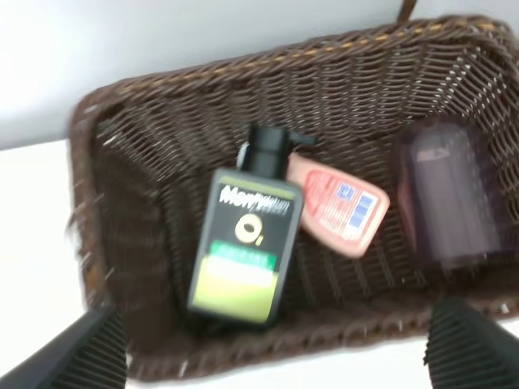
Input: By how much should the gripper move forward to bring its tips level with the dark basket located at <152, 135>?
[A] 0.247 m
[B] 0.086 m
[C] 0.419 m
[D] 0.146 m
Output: [A] 0.247 m
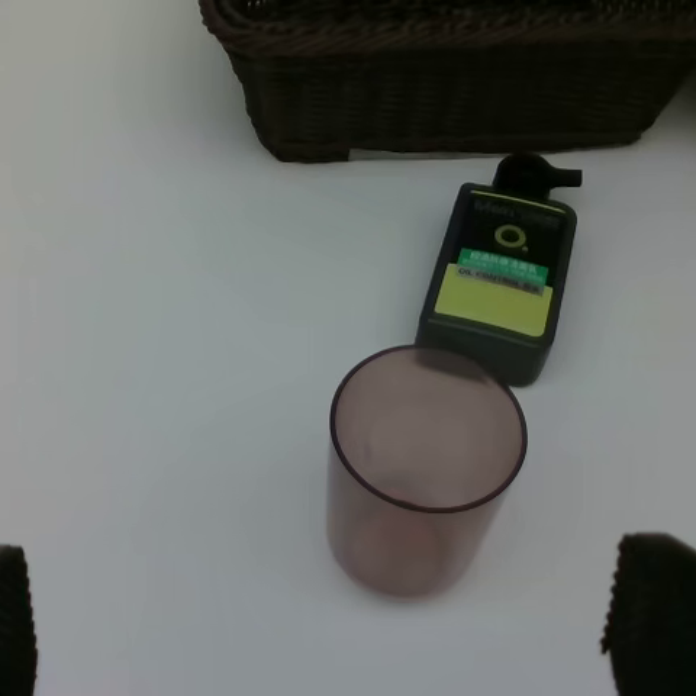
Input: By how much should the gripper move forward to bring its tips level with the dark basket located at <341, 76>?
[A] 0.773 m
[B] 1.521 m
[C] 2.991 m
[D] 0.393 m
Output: [D] 0.393 m
